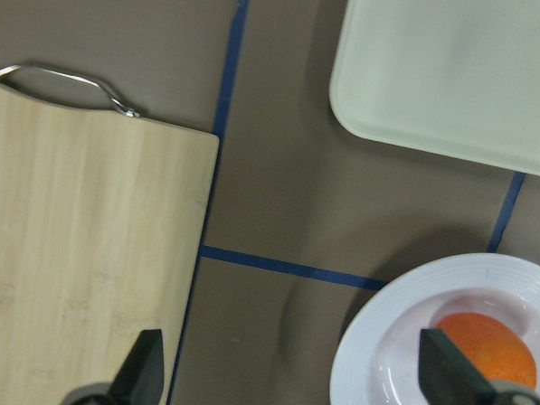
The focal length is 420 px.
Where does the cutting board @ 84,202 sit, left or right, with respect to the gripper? Confirmed: left.
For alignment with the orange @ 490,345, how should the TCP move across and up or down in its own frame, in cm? The alignment correction needed for the orange @ 490,345 in the gripper frame is 15.5 cm to the right and 7.0 cm down.
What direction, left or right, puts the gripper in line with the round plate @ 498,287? The answer is right.
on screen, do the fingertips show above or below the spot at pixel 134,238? The fingertips appear below the spot at pixel 134,238 in the shot.
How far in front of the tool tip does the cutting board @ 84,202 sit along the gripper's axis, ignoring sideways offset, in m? It's 0.161 m.
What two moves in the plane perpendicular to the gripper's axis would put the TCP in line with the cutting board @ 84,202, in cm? It's 14.2 cm to the left and 3.0 cm up in the gripper's frame.
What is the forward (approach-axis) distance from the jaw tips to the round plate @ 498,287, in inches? The round plate @ 498,287: 6.3 in.
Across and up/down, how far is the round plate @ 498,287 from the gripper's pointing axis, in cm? To line the gripper up with the round plate @ 498,287 in its own frame, it should move 17.4 cm to the right and 3.6 cm down.
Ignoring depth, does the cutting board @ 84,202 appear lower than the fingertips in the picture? No.
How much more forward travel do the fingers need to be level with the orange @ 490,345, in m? About 0.133 m.
